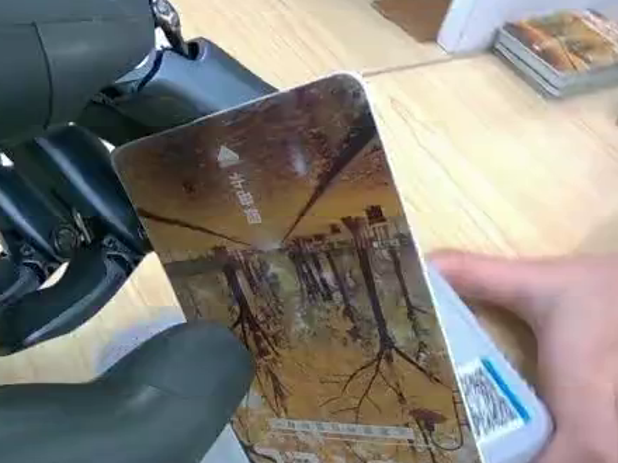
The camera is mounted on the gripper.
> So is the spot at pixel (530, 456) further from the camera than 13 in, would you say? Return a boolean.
False
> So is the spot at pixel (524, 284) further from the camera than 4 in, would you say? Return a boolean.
True
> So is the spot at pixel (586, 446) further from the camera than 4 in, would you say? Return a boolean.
True
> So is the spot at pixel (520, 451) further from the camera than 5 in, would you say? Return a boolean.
True
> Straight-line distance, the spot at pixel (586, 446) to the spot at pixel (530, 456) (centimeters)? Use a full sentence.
The direct distance between the spot at pixel (586, 446) and the spot at pixel (530, 456) works out to 1.4 cm.
